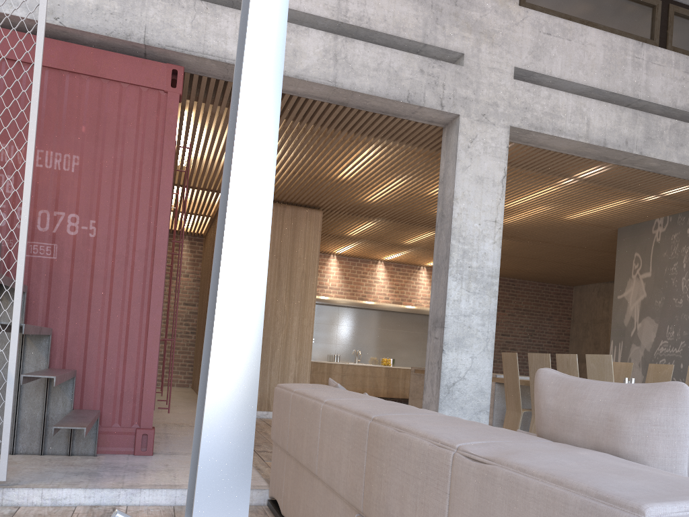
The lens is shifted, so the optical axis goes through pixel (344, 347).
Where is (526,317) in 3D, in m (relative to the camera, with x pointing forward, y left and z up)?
(14.78, -4.56, 0.75)

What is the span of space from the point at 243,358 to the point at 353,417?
1.36 m

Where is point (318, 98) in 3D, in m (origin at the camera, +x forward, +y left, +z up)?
(5.23, 0.23, 2.21)

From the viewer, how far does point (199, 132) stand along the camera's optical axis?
6283 mm

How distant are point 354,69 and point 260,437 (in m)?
3.95

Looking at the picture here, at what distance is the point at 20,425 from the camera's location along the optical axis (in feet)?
14.0

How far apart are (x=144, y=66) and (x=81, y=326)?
6.85 feet

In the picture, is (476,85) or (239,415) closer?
(239,415)

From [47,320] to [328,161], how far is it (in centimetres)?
381

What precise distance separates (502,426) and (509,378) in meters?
0.95

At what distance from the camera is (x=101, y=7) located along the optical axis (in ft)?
14.5

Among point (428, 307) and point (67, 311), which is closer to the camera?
point (67, 311)

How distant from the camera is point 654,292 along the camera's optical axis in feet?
27.1

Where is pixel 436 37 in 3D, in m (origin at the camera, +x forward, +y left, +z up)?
(5.26, -0.82, 2.76)

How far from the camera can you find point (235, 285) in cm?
95

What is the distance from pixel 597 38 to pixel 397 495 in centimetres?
577

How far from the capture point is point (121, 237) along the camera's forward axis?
4583mm

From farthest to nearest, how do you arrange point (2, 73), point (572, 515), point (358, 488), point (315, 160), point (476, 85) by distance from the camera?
point (315, 160) > point (476, 85) > point (2, 73) > point (358, 488) > point (572, 515)

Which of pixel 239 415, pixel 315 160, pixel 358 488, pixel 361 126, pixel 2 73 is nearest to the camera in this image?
pixel 239 415

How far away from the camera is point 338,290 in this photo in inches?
522

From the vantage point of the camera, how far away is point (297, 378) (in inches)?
350

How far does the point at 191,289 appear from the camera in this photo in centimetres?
1227
